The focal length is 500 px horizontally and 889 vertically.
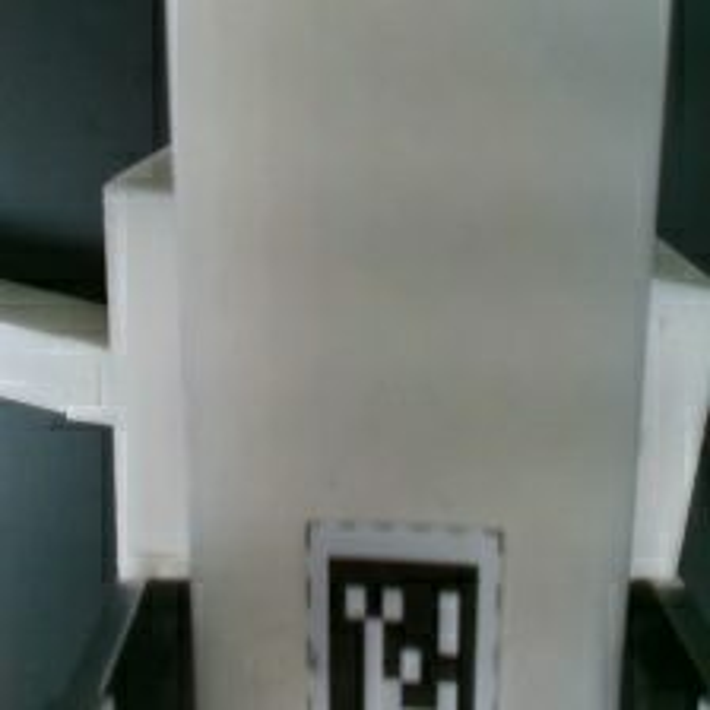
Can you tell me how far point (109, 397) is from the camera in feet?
0.706

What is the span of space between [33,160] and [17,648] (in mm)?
156

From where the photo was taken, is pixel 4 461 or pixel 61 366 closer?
pixel 61 366

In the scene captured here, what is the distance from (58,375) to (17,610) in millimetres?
113

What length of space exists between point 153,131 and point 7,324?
7.6 centimetres

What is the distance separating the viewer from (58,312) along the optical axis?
8.94 inches

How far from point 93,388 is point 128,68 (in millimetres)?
81

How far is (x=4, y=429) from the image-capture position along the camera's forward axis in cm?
25.5

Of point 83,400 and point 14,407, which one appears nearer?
point 83,400

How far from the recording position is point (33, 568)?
10.59 inches

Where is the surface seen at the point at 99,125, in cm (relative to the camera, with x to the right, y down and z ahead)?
(-11.9, -5.8, 22.9)

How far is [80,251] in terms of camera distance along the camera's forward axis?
9.44 inches

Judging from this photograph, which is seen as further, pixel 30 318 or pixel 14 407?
pixel 14 407

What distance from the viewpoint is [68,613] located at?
27.3cm

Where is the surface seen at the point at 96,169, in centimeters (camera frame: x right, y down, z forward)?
(-12.2, -4.7, 23.3)

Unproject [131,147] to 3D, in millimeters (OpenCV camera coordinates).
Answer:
(-105, -52, 230)

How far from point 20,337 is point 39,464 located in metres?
0.064

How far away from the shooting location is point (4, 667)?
28.1 cm

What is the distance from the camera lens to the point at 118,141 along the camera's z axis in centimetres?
23.0

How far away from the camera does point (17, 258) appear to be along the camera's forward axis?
0.241 meters
